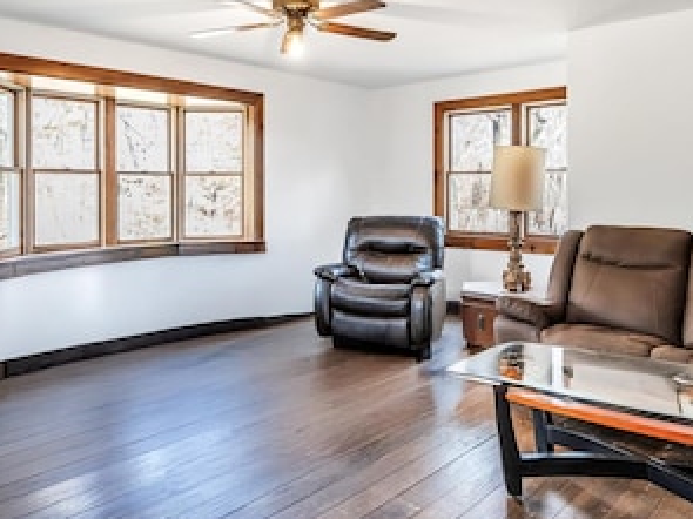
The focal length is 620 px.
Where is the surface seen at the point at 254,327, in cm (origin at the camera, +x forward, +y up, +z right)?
(574, -59, -87)

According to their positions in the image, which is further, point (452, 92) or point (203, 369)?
point (452, 92)

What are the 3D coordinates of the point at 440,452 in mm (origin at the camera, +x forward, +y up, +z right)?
(3162, -901, 427)

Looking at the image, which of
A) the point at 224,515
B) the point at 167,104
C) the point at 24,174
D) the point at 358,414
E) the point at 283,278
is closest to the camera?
the point at 224,515

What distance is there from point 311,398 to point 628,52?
3086mm

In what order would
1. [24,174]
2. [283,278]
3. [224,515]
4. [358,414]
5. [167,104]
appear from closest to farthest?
1. [224,515]
2. [358,414]
3. [24,174]
4. [167,104]
5. [283,278]

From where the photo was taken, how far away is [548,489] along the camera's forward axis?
284cm

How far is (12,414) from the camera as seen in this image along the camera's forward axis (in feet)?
11.4

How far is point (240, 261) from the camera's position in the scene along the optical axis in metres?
5.66

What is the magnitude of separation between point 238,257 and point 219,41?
1.97 metres

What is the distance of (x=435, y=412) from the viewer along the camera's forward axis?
12.2ft

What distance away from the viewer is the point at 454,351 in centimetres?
507

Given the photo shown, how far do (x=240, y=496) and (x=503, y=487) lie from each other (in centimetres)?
110

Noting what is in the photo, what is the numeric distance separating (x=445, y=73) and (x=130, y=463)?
460cm

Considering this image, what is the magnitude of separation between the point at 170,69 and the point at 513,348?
3.42 meters

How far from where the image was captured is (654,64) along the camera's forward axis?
13.6 feet

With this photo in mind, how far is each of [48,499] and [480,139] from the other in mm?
4998

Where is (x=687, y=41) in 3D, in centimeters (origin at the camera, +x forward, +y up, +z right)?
(401, 140, 213)

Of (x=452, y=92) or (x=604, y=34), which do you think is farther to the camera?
(x=452, y=92)

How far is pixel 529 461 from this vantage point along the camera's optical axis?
277 cm

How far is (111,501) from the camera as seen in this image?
2.56 metres

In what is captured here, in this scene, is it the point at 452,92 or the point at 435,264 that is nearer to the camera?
the point at 435,264

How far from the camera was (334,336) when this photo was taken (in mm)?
5111
